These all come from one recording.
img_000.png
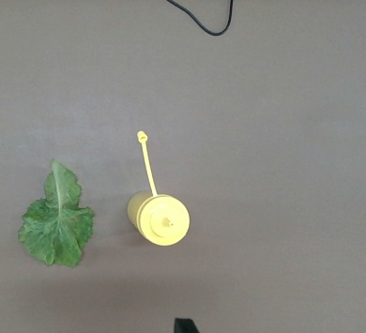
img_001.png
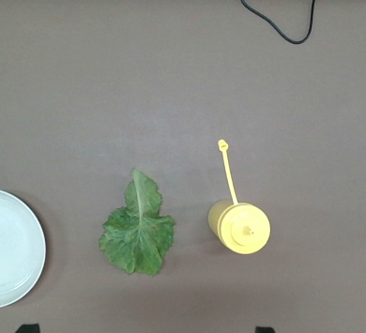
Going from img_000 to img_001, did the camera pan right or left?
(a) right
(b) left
(b)

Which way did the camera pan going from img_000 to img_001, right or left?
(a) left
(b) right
(a)

